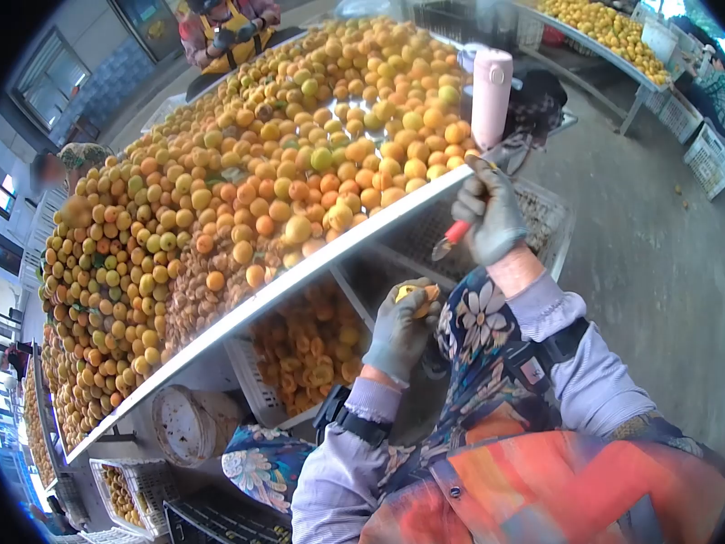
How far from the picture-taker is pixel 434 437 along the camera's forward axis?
0.378 meters

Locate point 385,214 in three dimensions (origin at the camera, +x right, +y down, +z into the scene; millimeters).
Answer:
(35, -90, 430)

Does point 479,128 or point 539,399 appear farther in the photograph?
point 479,128

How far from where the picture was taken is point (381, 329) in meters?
0.338

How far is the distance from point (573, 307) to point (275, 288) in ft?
1.372

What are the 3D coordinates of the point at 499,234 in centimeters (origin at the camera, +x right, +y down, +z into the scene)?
(14.2, -4.0, 26.4)

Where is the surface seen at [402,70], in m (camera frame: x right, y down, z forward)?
(0.096, -0.540, 0.595)

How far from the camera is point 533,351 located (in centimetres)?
25.3

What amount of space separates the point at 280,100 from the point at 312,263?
0.513 meters

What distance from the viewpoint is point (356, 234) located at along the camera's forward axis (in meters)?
0.432

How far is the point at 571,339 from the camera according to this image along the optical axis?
0.229m

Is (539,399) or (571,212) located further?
(571,212)

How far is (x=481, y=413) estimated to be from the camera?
34.2 centimetres

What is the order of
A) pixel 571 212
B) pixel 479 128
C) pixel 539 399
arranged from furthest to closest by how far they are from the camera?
pixel 571 212 > pixel 479 128 > pixel 539 399

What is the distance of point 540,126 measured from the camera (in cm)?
41.2

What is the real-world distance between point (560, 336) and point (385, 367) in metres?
0.202

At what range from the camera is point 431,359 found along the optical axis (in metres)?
0.629

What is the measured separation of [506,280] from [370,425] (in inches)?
8.92

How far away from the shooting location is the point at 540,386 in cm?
25.2

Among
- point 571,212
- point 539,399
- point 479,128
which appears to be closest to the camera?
point 539,399

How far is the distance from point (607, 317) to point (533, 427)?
68.2 cm

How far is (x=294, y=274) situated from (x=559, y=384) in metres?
0.406
